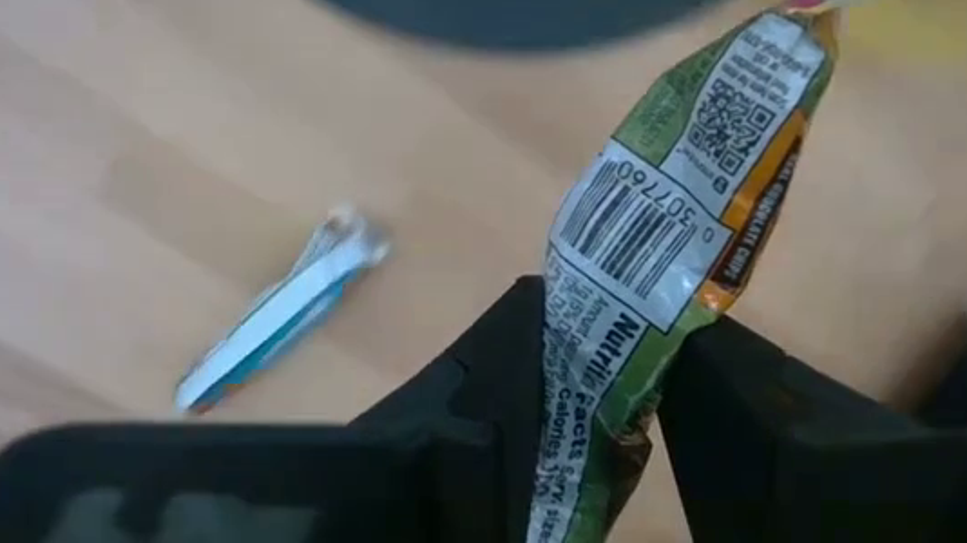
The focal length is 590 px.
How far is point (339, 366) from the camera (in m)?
0.32
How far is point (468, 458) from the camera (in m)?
0.05
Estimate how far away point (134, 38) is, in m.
0.28
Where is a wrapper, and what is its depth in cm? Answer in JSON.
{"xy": [612, 346], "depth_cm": 8.3}
